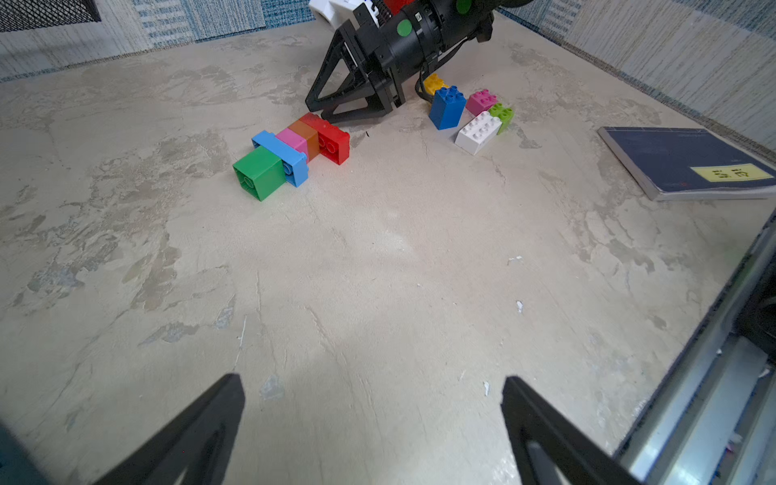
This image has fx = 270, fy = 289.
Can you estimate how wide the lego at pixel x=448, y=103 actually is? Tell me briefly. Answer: 1.7 inches wide.
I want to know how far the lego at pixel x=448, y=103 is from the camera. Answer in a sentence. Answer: The camera is 13.9 inches from the lego at pixel x=448, y=103.
